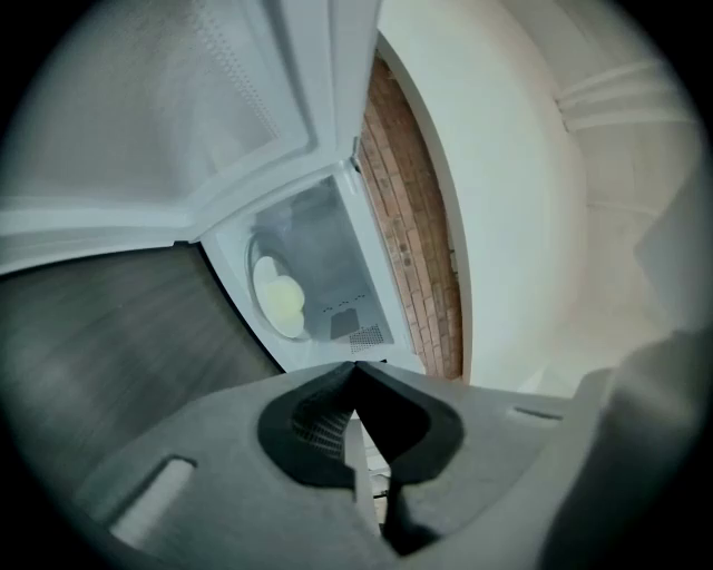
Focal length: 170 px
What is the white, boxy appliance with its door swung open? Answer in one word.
Microwave

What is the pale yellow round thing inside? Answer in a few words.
Inside the microwave

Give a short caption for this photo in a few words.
Gripper facing an open microwave

distance camera the surface at (235, 316)
Tell me briefly.
About 23.7cm.

Could you estimate how far the surface at (332, 173) is from the camera? Tell me briefly.
About 18.1cm from the camera.

Check if the surface at (370, 220) is closer to camera than the surface at (396, 360).
yes

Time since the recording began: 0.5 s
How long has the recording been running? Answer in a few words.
0.5 s

